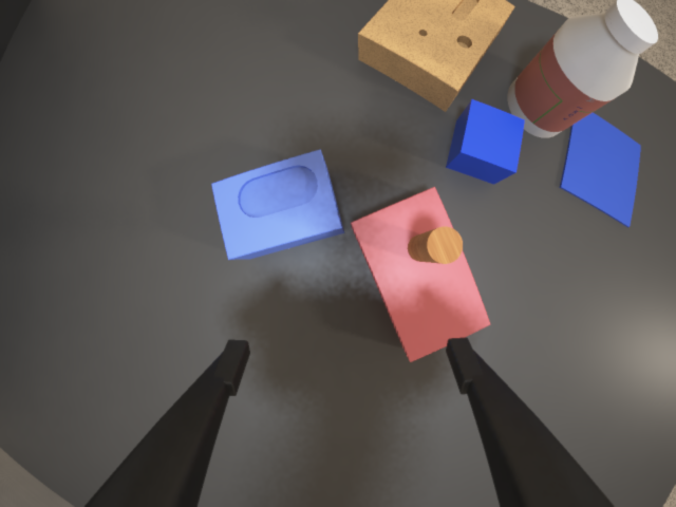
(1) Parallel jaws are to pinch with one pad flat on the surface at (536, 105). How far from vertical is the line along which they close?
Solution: 90°
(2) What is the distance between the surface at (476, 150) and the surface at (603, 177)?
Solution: 14 centimeters
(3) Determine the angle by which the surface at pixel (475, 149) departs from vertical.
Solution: 90°
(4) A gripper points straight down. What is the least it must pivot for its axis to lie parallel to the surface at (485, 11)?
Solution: 90°
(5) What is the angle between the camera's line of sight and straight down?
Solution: 3°
